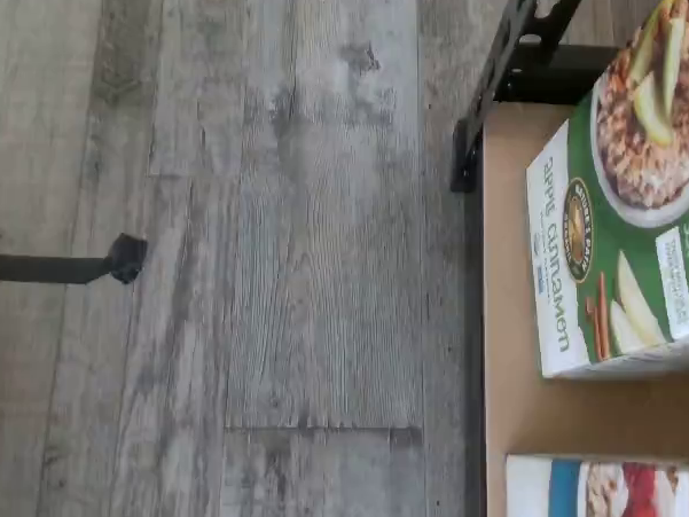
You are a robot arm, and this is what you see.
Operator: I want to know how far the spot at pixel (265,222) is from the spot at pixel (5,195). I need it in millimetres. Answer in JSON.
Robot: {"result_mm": 182}
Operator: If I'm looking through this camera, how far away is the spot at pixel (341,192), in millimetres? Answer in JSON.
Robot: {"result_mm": 495}
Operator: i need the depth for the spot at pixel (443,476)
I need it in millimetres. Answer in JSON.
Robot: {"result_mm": 449}
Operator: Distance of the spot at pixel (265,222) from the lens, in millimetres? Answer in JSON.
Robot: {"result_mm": 490}
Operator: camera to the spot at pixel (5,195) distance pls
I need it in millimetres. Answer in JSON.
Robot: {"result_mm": 493}
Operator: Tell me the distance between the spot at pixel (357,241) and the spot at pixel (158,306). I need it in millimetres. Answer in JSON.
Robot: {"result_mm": 143}
